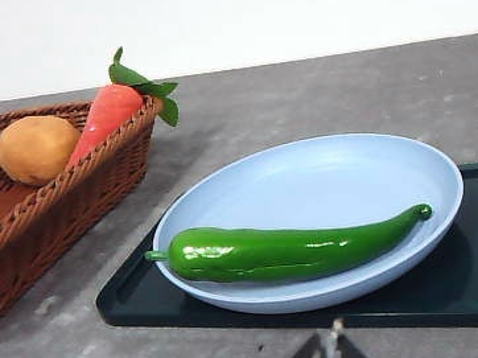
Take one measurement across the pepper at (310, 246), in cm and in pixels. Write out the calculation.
Actual size ≈ 13.9 cm
Endpoints: (168, 261), (405, 236)
Size in the image = √((405 − 168)² + (261 − 236)²) = 238 px
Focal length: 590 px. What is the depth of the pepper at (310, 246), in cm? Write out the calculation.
Distance from the camera = focal length × actual size ÷ size in the image = 590 × 13.9 ÷ 238 = 34.5 cm
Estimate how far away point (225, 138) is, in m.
0.587
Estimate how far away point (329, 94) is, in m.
0.631
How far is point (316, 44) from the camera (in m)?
0.737
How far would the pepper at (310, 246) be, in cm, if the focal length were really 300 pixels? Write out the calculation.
Distance from the camera = focal length × actual size ÷ size in the image = 300 × 13.9 ÷ 238 = 17.5 cm
